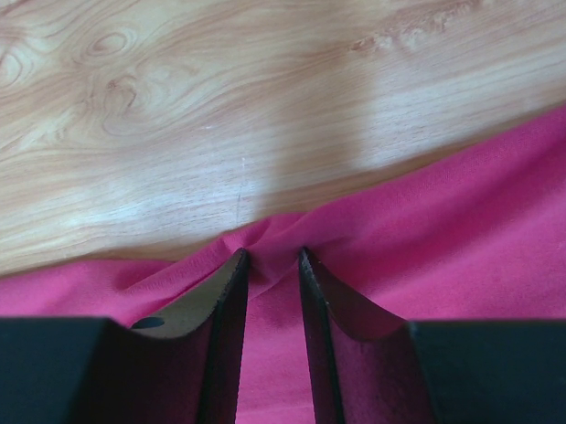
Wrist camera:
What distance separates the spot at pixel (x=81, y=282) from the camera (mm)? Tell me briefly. That's 166 millimeters.
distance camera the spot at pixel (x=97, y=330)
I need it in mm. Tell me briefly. About 33 millimeters.
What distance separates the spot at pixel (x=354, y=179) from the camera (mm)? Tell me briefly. 135 millimeters.
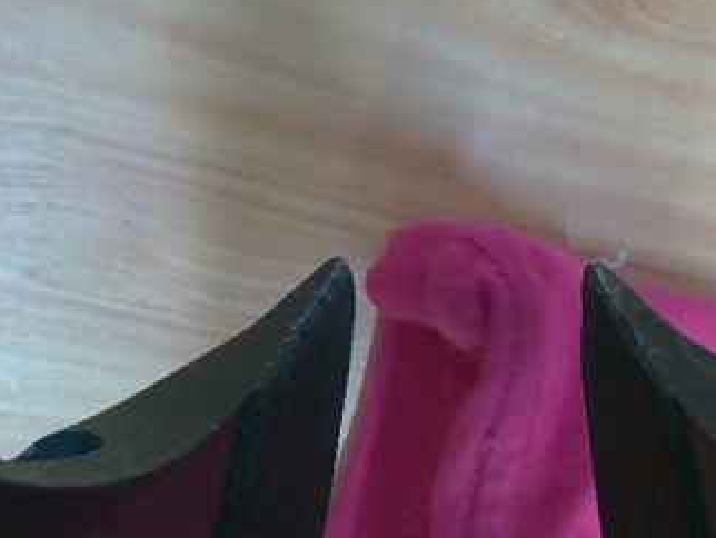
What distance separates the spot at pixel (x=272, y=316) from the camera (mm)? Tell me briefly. That's 123 millimeters.
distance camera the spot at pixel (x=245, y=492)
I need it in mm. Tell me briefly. About 86 millimeters.
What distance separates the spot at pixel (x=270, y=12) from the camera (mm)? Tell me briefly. 167 millimeters.
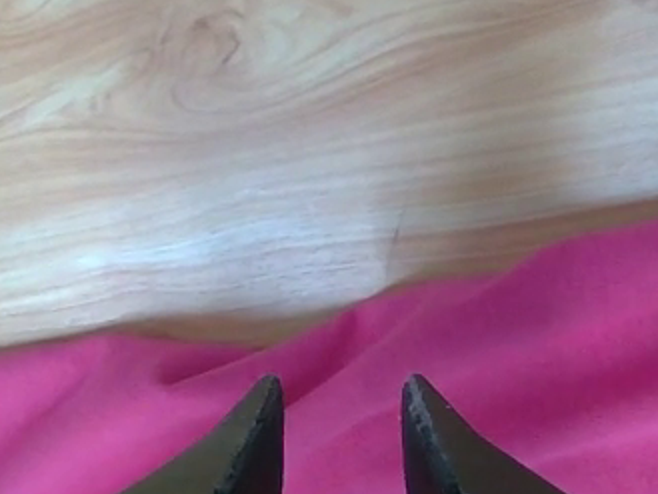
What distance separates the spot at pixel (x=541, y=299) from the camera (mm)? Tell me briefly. That's 161 millimeters.
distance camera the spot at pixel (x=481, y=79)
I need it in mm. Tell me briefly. About 164 millimeters.
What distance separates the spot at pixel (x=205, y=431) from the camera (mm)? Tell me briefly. 183 millimeters.
